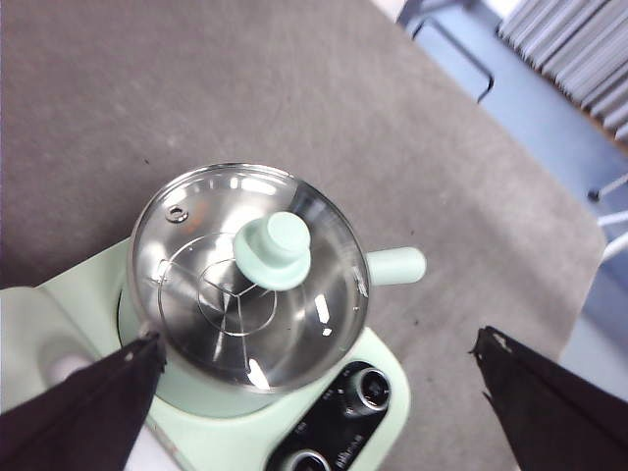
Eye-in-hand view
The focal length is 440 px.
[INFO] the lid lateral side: left
